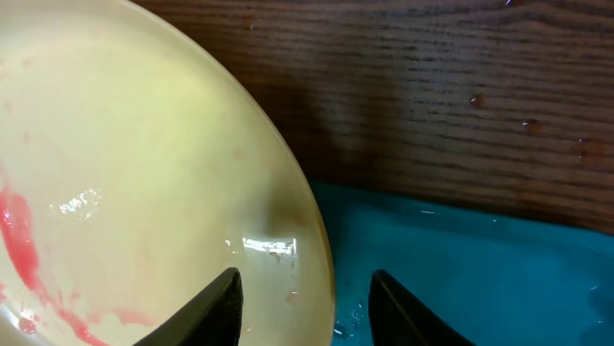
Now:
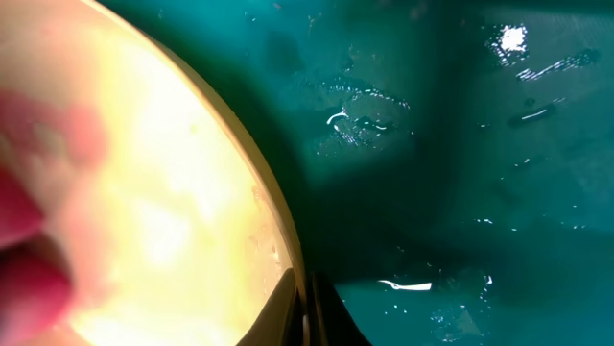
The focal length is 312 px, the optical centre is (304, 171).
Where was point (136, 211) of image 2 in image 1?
out of view
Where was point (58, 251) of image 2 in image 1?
out of view
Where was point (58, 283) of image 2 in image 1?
out of view
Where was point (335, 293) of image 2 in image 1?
on the gripper
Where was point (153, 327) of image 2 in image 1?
out of view
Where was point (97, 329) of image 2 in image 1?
out of view
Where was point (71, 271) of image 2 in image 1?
out of view
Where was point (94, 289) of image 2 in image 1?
out of view
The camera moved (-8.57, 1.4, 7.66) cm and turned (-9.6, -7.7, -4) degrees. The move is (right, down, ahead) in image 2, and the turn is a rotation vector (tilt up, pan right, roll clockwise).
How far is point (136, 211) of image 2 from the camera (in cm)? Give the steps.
Match in image 1: out of view, so can't triangulate
Depth ≈ 10.9 cm
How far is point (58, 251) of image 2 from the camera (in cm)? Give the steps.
Match in image 1: out of view, so can't triangulate
Depth ≈ 13.2 cm
